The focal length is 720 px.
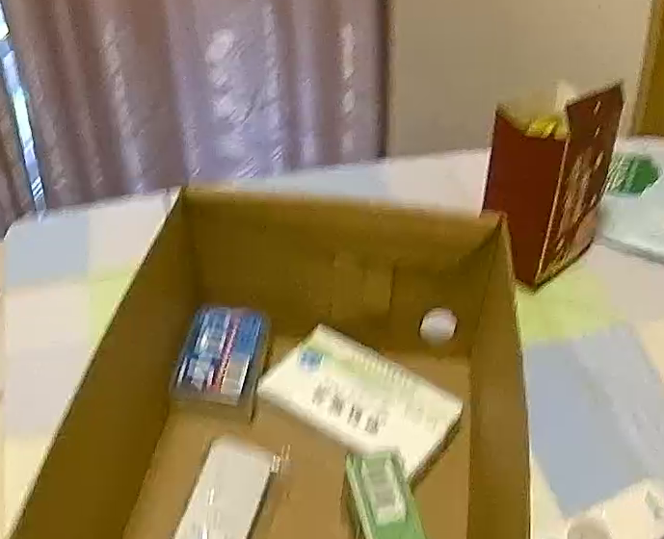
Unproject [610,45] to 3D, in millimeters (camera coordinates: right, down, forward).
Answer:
(382, -305, 882)

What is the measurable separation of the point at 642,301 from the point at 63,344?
1.605 feet

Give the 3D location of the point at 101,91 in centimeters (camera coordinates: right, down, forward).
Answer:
(-47.1, -39.2, 145.3)

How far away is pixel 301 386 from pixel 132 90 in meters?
1.183

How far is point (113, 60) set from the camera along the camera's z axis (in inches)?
56.09

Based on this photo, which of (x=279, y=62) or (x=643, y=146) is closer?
(x=643, y=146)

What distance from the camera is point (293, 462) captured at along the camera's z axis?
44.3 centimetres

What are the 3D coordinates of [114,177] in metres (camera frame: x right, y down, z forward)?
(-0.484, -0.217, 1.576)

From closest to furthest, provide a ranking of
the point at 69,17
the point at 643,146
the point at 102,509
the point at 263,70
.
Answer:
the point at 102,509, the point at 643,146, the point at 69,17, the point at 263,70

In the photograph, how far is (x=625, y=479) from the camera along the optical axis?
1.471ft

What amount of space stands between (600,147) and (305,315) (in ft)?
0.936

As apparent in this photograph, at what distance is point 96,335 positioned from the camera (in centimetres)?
52.6

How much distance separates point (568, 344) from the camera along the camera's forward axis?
1.804 ft

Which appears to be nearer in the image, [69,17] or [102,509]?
[102,509]

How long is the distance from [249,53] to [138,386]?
4.094ft

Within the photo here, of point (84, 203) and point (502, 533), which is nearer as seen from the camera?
point (502, 533)

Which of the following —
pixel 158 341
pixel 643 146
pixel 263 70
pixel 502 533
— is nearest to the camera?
pixel 502 533

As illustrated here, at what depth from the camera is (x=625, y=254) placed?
2.141 ft

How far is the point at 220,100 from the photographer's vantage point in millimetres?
1568

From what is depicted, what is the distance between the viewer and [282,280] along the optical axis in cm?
49.5

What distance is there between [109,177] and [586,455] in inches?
52.75

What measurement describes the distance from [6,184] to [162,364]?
121.9cm

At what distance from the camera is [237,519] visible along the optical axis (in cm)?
39.0
